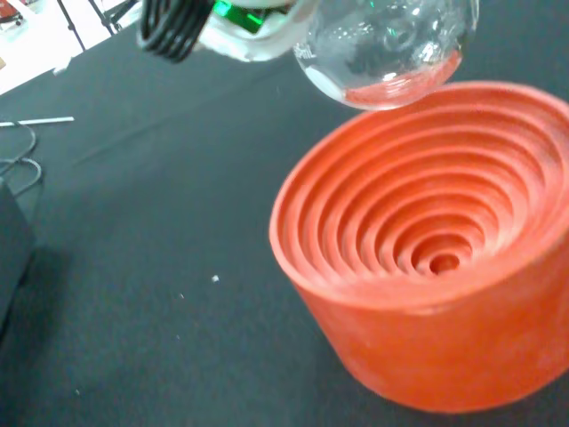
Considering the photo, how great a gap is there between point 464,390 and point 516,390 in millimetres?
14

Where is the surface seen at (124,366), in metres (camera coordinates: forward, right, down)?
(0.234, -0.069, 0.065)

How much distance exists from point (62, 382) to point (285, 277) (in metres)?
0.110

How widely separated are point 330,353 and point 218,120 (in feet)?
0.736

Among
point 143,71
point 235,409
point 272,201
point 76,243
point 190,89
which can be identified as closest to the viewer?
point 235,409

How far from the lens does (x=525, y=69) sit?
0.266 metres

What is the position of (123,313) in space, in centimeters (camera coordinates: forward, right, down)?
(26.1, -7.8, 4.8)

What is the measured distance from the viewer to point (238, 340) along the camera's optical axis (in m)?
0.216

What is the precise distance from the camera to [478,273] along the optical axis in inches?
5.16

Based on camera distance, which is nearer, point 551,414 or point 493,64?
point 551,414

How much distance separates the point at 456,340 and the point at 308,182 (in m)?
0.078

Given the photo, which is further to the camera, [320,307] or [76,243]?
[76,243]

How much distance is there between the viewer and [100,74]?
59.0 cm

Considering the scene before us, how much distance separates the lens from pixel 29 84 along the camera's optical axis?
0.697 metres

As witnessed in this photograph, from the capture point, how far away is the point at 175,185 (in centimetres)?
33.3

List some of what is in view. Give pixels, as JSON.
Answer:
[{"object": "flask", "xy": [386, 48]}]

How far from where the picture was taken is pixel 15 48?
2330 mm

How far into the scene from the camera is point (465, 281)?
129 mm
